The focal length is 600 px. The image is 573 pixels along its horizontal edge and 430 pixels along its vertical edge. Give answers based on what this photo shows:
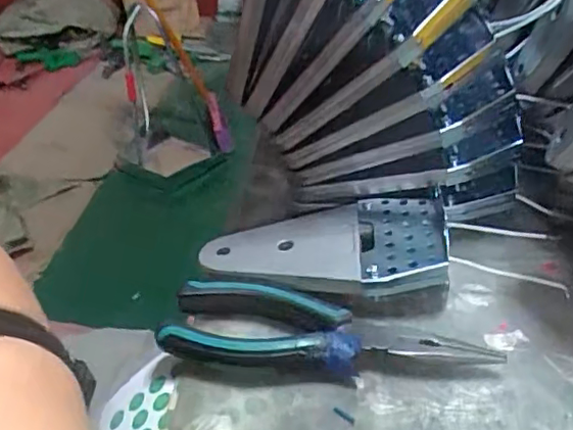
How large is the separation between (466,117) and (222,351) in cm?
18.0

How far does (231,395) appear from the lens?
27.5 centimetres

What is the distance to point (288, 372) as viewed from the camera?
27.9 cm

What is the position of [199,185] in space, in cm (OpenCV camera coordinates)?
(-28.2, -9.6, 194.4)

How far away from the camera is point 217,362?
28.1cm

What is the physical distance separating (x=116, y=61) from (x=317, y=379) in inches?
86.86

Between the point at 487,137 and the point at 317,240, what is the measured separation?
4.40 inches

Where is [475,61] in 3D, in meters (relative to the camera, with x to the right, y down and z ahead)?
(0.098, -0.079, 0.309)

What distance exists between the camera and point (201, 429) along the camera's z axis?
26.1 centimetres

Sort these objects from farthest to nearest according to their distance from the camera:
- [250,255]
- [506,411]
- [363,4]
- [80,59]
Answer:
1. [80,59]
2. [250,255]
3. [363,4]
4. [506,411]

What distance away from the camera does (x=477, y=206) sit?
0.360 m

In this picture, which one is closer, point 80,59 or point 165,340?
point 165,340

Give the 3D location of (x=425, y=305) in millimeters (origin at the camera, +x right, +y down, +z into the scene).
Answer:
(75, 49, 321)

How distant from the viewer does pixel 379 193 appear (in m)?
0.361

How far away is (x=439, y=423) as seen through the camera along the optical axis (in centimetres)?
26.3

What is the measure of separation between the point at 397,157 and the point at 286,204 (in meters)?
0.079

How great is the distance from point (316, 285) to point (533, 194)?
148 mm

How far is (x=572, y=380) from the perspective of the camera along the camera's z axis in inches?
10.90

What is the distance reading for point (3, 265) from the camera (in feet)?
0.855

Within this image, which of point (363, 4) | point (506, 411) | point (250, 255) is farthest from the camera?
point (250, 255)

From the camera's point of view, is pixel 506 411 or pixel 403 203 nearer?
pixel 506 411

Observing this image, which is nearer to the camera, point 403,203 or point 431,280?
point 431,280

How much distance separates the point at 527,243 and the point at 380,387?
0.136m
